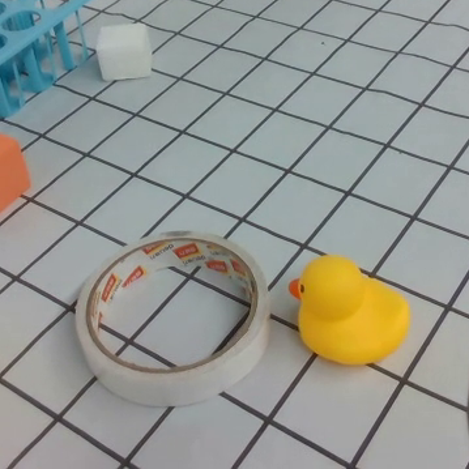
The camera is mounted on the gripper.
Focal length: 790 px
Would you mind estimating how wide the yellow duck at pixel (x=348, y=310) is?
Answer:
approx. 5.4 cm
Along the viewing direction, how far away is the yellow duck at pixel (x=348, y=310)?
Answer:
approx. 35.9 cm
